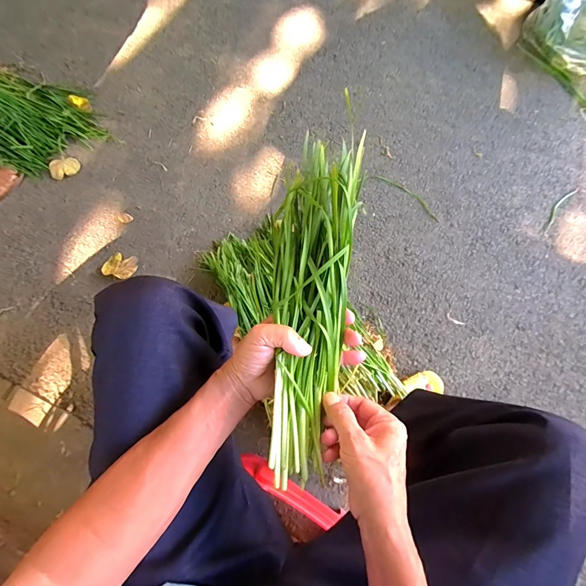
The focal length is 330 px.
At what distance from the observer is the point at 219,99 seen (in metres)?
0.989

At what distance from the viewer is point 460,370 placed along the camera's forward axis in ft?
2.495

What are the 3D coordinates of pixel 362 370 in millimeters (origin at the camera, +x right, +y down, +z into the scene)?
(148, 165, 698)

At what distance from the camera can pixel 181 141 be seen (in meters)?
0.952

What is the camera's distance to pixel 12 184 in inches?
35.41

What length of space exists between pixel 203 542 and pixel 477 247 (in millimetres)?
853

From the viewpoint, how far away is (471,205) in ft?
2.896

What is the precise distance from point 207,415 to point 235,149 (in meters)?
0.826

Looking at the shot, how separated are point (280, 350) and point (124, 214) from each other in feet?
2.484

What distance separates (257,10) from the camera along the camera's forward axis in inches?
42.55

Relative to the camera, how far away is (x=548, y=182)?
89.6 centimetres

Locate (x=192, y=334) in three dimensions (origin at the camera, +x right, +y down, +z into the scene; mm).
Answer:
(-114, 48, 377)

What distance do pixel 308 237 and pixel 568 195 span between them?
91.4cm

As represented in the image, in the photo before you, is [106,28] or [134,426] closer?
[134,426]

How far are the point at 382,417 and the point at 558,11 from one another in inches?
50.79

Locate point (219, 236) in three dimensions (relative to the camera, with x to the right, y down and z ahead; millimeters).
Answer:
(-196, -149, 875)

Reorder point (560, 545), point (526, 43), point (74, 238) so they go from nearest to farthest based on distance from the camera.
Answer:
point (560, 545)
point (74, 238)
point (526, 43)

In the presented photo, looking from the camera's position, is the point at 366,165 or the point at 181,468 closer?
the point at 181,468

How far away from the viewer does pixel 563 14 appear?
0.919 metres

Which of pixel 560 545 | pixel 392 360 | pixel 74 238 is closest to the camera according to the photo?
pixel 560 545

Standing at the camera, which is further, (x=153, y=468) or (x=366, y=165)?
(x=366, y=165)

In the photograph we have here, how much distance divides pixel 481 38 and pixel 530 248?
0.710 meters

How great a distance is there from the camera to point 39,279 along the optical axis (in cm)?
84.3
